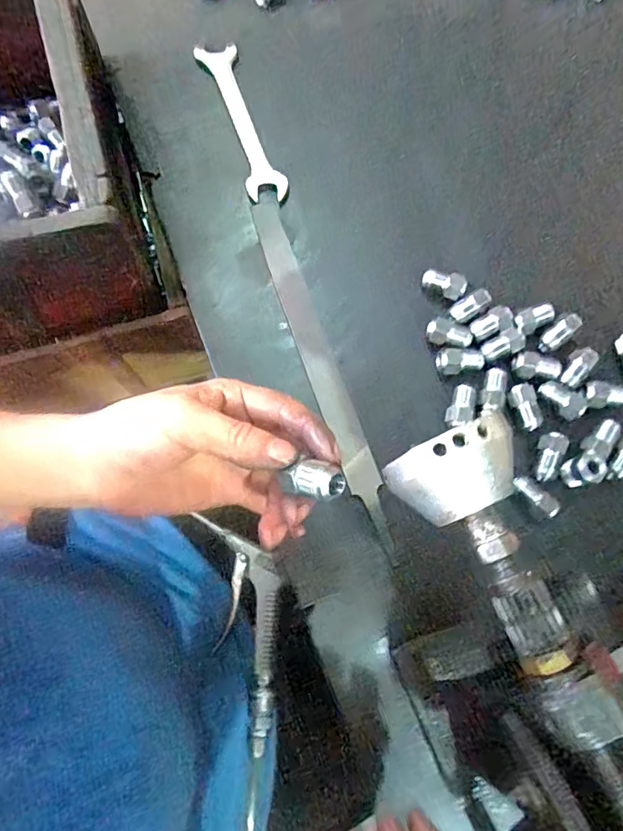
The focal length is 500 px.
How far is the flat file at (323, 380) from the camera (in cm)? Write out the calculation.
Edge pixels: (258, 203), (395, 563)
Physical size across the line of sight ≈ 29.5 cm
Size in the image = √((395 - 258)² + (563 - 203)²) = 385 px
Depth = focal length · physical size / size in the image = 500 · 29.5 / 385 = 38.3 cm
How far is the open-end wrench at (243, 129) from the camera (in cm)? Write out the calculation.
Edge pixels: (219, 51), (278, 203)
Physical size across the line of sight ≈ 14.2 cm
Size in the image = √((278 - 219)² + (203 - 51)²) = 163 px
Depth = focal length · physical size / size in the image = 500 · 14.2 / 163 = 43.6 cm
